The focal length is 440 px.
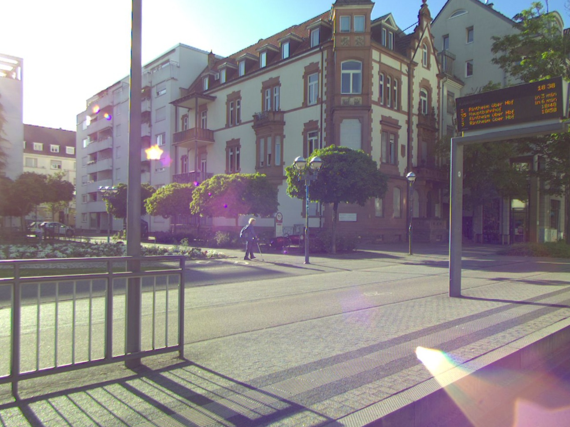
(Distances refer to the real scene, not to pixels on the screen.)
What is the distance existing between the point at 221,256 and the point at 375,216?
1605 cm

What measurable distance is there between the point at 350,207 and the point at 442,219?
8153 mm

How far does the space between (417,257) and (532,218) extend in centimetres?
2404

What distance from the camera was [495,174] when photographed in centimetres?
3220

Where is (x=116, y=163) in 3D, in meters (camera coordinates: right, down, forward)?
(-22.26, -6.28, 56.49)

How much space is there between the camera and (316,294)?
27.2 feet

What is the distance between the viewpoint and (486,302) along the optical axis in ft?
23.3

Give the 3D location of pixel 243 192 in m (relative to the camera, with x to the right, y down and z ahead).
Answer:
(-2.49, -1.20, 25.63)

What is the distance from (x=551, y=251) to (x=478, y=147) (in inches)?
508

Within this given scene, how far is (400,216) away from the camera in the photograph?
33.2m

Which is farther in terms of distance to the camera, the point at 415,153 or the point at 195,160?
the point at 195,160

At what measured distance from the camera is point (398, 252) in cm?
2191

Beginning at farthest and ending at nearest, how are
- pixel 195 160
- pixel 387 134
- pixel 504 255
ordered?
1. pixel 195 160
2. pixel 387 134
3. pixel 504 255

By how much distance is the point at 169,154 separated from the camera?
153 feet

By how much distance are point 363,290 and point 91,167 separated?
60.7 m

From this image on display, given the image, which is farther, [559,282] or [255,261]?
[255,261]

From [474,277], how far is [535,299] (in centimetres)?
377

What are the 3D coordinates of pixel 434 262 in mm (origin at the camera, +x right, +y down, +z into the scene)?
(5536, 1772, 16640)

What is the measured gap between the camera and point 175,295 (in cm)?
858

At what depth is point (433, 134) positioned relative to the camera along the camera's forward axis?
3628cm

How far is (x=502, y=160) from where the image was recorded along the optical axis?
104 ft

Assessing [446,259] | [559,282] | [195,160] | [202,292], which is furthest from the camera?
[195,160]

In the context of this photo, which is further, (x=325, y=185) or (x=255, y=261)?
(x=325, y=185)
